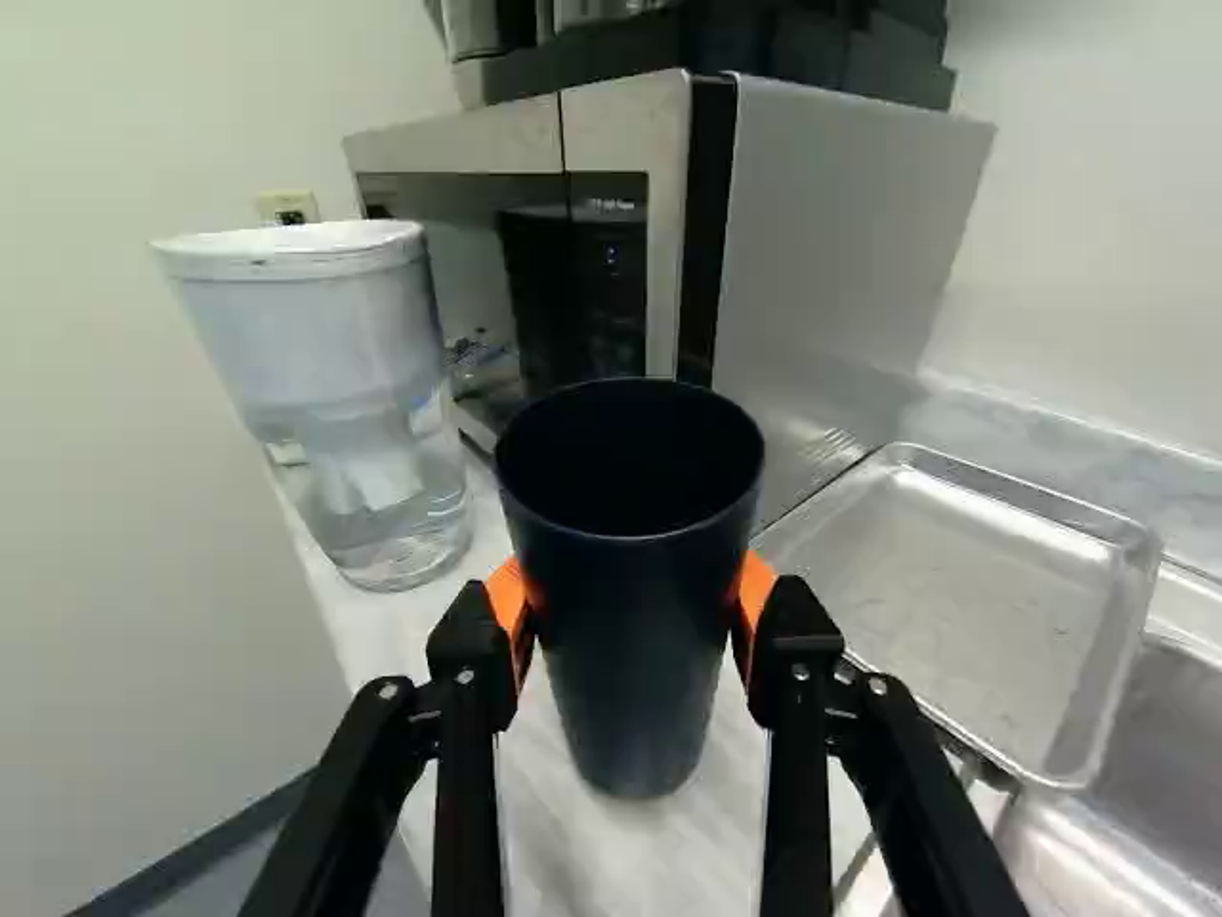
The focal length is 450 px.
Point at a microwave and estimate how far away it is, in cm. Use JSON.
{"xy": [745, 237], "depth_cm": 21.6}
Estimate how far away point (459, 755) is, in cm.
10.2
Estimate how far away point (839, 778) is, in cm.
25.4
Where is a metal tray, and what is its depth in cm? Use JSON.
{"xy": [974, 583], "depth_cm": 37.0}
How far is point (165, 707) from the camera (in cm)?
74.2
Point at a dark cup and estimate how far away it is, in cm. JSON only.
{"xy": [631, 476], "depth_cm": 17.6}
